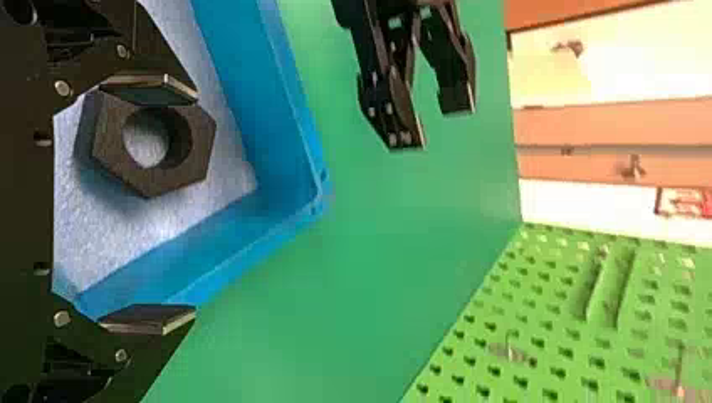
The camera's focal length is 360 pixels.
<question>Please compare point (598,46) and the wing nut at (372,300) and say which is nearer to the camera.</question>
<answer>no wing nut visible</answer>
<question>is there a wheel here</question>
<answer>nope</answer>
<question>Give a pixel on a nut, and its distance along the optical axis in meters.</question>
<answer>(180,172), 0.29 metres</answer>
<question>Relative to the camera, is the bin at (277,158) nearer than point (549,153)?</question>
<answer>yep</answer>
